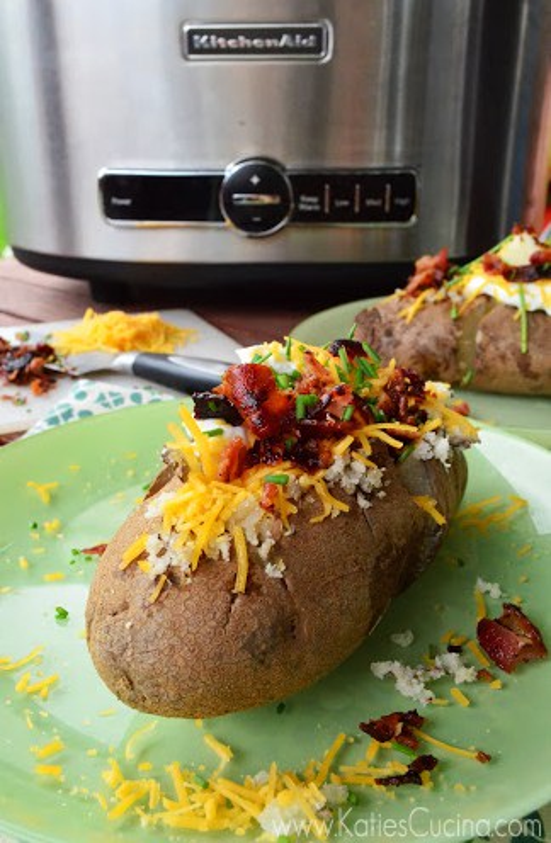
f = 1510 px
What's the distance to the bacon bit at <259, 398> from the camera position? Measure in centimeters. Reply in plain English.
The range from the camera to the bacon bit at <259, 398> is 39.5 centimeters.
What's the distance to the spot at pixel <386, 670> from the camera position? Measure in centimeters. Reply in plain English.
The range from the camera to the spot at pixel <386, 670> is 38.2 centimeters.
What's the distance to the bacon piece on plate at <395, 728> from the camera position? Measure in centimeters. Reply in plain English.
The range from the camera to the bacon piece on plate at <395, 728> is 35.9 centimeters.
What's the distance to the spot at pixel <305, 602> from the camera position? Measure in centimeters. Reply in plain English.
The range from the camera to the spot at pixel <305, 602> is 37.4 centimeters.
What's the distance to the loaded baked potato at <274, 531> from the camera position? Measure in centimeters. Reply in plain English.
The range from the camera to the loaded baked potato at <274, 531> is 37.9 centimeters.
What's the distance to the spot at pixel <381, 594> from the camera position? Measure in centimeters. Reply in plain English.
The range from the camera to the spot at pixel <381, 594> is 39.3 centimeters.
